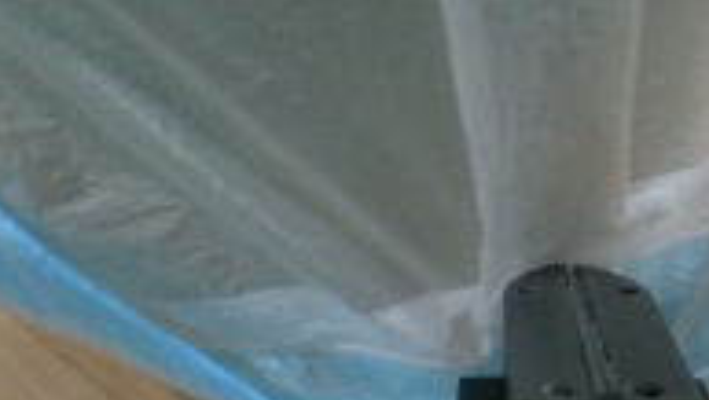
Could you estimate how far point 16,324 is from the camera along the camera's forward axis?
294 mm

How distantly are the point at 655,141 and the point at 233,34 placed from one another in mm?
69

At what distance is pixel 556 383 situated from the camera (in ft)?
0.260

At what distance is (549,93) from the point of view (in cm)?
11.3

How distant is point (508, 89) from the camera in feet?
0.366

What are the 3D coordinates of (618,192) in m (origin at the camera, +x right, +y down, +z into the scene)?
(0.043, -0.001, 0.126)

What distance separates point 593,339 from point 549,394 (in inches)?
0.55

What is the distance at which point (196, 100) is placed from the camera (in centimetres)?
12.6

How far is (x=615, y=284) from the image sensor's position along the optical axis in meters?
0.114

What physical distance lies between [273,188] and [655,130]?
0.063 meters

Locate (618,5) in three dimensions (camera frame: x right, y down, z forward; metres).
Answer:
(0.035, -0.026, 0.103)

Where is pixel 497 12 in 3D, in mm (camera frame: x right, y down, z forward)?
(19, -24, 103)

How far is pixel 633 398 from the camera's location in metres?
0.073

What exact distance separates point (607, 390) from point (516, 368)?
0.011 m

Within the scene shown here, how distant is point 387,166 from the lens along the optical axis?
0.130 m

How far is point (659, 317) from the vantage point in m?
0.092

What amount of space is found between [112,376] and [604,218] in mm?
183
